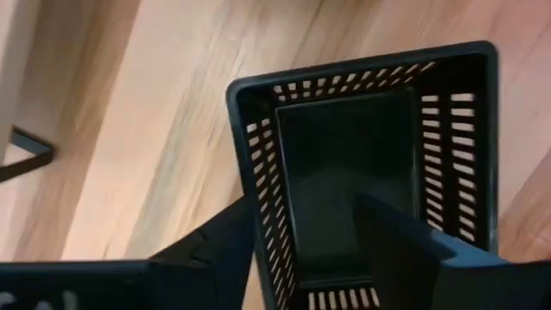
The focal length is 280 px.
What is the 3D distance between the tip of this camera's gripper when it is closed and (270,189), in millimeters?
43

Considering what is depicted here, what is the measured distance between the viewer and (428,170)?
17.1 centimetres

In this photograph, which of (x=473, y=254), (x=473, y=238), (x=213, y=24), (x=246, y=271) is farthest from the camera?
(x=213, y=24)

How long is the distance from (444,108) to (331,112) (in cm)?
6.0

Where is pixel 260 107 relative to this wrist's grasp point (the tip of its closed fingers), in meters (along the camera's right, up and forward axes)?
(-0.019, 0.045, 0.035)

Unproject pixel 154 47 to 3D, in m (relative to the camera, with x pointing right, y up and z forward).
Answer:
(-0.077, 0.068, 0.171)

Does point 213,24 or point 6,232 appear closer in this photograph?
point 213,24

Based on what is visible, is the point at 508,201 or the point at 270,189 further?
the point at 508,201

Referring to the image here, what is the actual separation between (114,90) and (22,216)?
0.401 feet

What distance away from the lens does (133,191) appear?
0.634ft

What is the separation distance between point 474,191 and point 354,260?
0.301 ft

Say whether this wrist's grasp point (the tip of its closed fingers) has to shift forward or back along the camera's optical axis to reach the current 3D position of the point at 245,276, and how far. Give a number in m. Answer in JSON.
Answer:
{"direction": "back", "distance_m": 0.022}

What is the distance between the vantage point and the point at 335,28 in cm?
16.2

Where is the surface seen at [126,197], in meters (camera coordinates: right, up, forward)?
(-0.107, -0.028, 0.195)

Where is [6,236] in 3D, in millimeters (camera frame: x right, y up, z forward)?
(-204, -59, 208)

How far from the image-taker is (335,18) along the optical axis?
16.1 cm

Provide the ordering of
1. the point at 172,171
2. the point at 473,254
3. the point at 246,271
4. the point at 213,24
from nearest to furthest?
1. the point at 473,254
2. the point at 246,271
3. the point at 213,24
4. the point at 172,171

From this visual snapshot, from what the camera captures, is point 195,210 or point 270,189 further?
point 195,210

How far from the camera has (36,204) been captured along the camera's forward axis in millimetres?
201

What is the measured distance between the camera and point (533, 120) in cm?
16.5

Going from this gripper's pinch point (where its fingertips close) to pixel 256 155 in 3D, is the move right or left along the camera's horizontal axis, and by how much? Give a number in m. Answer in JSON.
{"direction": "left", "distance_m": 0.021}

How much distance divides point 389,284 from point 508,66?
0.158m

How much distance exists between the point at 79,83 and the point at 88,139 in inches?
1.47

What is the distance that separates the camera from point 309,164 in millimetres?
177

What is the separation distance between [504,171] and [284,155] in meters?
0.139

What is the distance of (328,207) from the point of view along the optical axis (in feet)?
0.604

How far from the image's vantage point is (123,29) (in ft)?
0.559
